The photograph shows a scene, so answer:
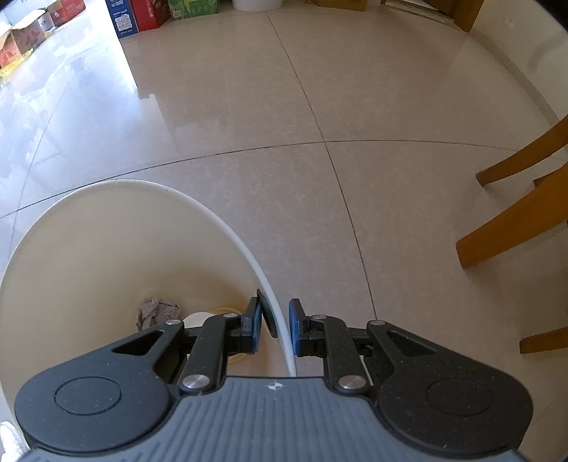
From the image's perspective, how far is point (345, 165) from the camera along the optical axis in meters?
0.478

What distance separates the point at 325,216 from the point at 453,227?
0.277 meters

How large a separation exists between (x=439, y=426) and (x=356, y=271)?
38.7cm

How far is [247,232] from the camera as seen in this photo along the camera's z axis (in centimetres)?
43.1

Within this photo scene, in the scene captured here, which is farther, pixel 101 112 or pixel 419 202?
pixel 101 112

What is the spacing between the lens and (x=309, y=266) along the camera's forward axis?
0.413m

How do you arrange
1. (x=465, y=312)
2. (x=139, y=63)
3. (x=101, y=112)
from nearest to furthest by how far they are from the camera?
(x=465, y=312) → (x=101, y=112) → (x=139, y=63)

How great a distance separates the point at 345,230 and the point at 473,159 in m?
0.449

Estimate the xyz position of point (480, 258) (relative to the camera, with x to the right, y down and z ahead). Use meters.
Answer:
(0.375, 0.019, 0.365)

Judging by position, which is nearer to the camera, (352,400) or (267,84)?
(352,400)

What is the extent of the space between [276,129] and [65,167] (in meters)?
0.516

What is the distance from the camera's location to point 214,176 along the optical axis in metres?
0.466

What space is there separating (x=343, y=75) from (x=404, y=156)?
297 mm

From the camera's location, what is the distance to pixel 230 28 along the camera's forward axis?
0.687m

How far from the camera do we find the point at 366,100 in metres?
0.550

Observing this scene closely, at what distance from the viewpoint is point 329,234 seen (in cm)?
43.1

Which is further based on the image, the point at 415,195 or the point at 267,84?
the point at 267,84

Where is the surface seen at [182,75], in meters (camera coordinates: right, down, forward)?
(-0.240, -0.471, 0.582)

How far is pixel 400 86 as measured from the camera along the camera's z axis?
1.915ft

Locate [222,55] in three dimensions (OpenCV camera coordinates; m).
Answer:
(-0.140, -0.558, 0.615)

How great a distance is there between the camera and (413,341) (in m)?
0.077

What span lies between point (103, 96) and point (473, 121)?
110.9 cm

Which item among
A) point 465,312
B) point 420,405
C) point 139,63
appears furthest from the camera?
point 139,63
